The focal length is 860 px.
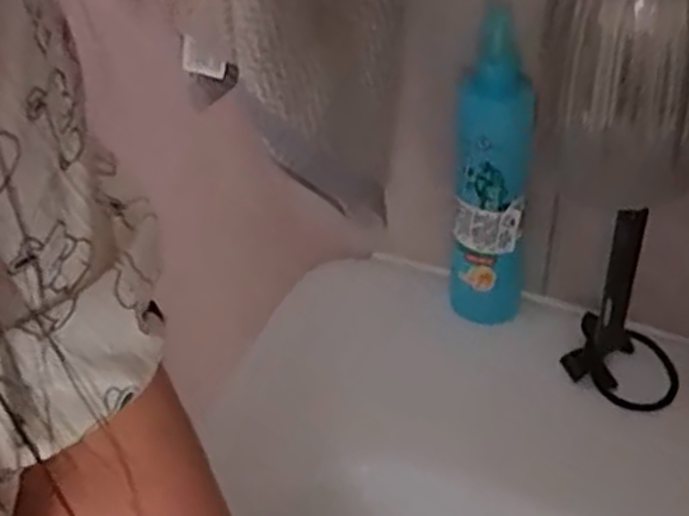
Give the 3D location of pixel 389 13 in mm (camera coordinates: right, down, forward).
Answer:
(24, -128, 452)

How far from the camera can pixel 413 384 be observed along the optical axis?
1.764 feet

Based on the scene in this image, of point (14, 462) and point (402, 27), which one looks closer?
point (14, 462)

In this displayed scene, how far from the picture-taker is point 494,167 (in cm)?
48.0

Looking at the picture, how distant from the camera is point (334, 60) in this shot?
1.463 feet

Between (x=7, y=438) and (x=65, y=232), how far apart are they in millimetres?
65

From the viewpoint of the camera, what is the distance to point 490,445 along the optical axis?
50.3 centimetres

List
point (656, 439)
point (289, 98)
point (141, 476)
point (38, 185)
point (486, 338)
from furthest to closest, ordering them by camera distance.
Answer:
point (486, 338)
point (656, 439)
point (289, 98)
point (141, 476)
point (38, 185)

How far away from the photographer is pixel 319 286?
1.918 ft

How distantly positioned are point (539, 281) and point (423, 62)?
183 mm

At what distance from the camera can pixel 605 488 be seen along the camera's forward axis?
1.552ft

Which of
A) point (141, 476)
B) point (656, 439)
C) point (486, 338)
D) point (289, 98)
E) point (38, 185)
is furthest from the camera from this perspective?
point (486, 338)

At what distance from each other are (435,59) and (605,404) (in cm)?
22.8

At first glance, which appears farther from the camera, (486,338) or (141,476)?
(486,338)

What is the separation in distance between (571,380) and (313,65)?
0.811 ft

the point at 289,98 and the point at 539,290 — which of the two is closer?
the point at 289,98

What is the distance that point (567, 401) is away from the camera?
517 millimetres

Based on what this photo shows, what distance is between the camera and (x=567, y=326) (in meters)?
0.56

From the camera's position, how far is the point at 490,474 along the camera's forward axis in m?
0.49

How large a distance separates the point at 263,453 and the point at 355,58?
231 mm

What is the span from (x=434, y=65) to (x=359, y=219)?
10.9 cm

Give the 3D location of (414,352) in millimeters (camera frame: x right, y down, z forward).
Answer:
(46, 62, 554)

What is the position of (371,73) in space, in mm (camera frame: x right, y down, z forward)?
(14, -98, 460)
